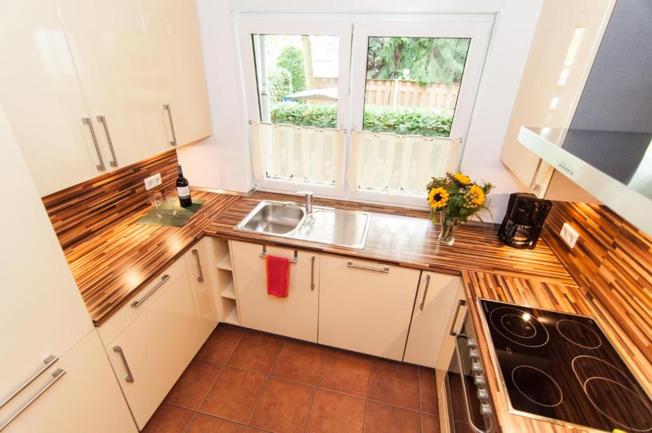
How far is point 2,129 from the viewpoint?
0.86 m

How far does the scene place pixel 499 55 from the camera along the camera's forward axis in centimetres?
174

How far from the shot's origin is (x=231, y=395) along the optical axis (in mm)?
1910

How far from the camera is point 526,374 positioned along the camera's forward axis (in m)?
1.09

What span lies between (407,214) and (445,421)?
1242 mm

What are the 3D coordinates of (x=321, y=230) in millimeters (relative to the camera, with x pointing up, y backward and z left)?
(-91, -2047, 32)

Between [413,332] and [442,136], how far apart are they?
1.27 m

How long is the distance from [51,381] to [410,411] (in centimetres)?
176

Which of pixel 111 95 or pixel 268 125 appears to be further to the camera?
pixel 268 125

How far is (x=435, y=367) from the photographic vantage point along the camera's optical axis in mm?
1969

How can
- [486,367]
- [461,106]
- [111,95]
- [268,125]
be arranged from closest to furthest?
[486,367]
[111,95]
[461,106]
[268,125]

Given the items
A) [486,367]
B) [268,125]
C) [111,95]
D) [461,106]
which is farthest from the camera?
[268,125]

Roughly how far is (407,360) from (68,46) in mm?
2376

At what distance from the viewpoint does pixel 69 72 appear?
1246 millimetres

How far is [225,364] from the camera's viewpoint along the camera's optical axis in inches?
82.4

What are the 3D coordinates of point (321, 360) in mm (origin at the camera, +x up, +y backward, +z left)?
(-997, -2137, 29)

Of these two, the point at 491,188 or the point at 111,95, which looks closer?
the point at 111,95

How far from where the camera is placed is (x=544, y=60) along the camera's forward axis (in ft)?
4.73

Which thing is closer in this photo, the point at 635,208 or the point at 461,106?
the point at 635,208

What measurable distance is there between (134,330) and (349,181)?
1.58 meters

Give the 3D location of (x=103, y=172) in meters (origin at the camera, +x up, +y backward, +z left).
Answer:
(0.20, -1.44, 1.04)

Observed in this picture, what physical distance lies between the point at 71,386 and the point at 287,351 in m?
1.27

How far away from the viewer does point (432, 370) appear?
209cm
